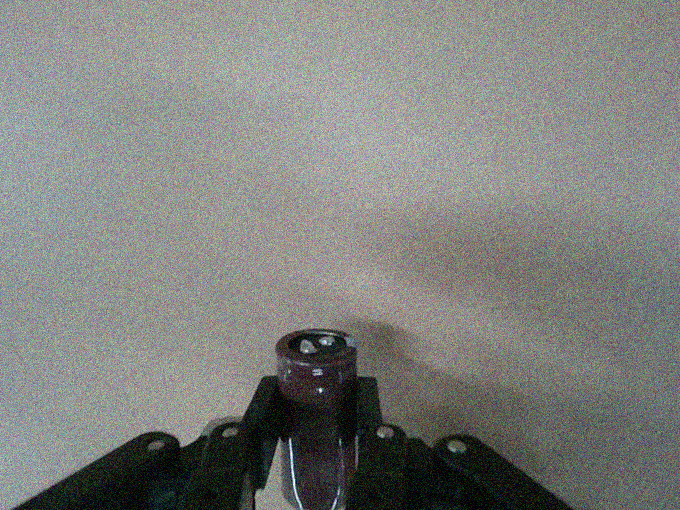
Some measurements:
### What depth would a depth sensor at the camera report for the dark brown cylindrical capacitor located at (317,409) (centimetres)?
Roughly 14.0 centimeters.

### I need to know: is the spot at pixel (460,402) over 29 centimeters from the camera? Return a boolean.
false

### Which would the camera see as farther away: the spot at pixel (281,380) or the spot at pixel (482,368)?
The spot at pixel (482,368) lies farther out.

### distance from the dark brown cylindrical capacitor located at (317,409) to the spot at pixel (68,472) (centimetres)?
About 23.2 centimeters apart.

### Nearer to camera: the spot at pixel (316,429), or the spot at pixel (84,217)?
Going with the spot at pixel (316,429).

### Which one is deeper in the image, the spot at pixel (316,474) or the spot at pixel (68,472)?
The spot at pixel (68,472) is farther.

